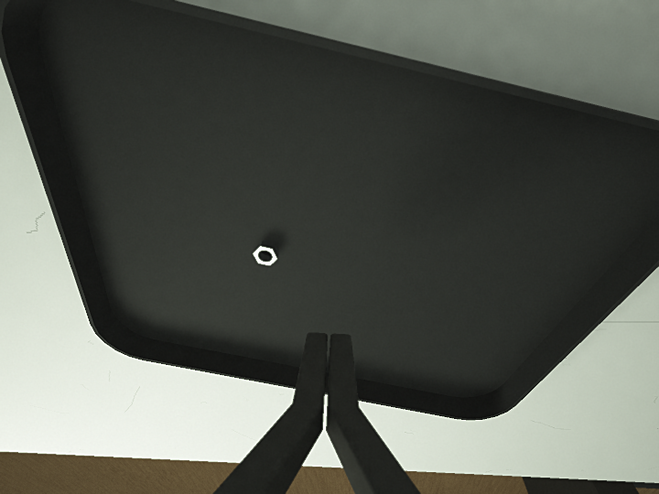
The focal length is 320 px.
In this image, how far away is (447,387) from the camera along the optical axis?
19.8 centimetres

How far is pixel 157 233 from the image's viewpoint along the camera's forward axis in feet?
0.486

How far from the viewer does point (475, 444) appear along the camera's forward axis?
0.789 feet

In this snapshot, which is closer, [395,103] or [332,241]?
[395,103]

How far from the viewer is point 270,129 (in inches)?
4.63

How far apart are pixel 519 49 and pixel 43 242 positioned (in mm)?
222

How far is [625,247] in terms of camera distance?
0.440 ft

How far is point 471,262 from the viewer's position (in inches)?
5.67

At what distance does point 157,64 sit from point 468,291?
0.158 meters

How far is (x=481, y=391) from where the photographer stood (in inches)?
7.78

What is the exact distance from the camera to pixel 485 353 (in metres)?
0.178

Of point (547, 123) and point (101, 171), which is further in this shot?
point (101, 171)

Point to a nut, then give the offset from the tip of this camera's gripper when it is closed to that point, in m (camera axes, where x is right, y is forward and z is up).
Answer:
(264, 257), offset (-0.030, 0.026, 0.035)

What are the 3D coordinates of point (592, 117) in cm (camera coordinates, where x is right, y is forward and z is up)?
(8.9, 10.7, 4.4)

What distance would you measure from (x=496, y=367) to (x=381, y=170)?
140mm

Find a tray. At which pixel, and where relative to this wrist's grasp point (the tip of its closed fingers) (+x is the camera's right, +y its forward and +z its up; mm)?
(346, 192), offset (7, 7, 62)

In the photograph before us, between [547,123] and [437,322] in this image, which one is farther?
[437,322]

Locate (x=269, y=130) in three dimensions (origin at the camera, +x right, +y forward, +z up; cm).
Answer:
(-2.2, 11.8, 4.3)

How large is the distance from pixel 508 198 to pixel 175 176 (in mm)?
135
